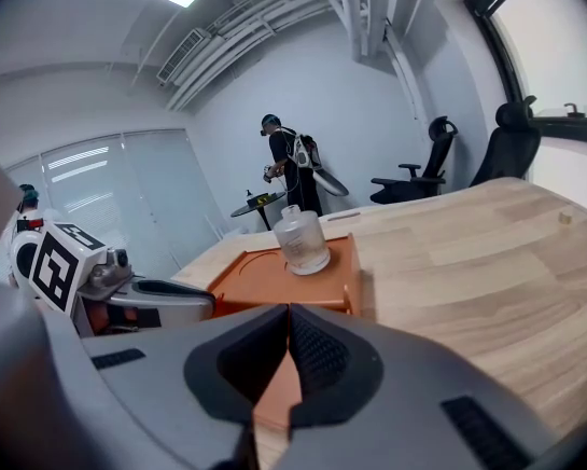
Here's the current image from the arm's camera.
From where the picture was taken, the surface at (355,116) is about one hundred fifty-five centimetres away.
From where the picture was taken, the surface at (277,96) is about one hundred sixty-eight centimetres away.
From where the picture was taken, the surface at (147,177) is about one hundred sixty-two centimetres away.
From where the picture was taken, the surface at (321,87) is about one hundred fifty centimetres away.
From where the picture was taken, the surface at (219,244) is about eighty-four centimetres away.
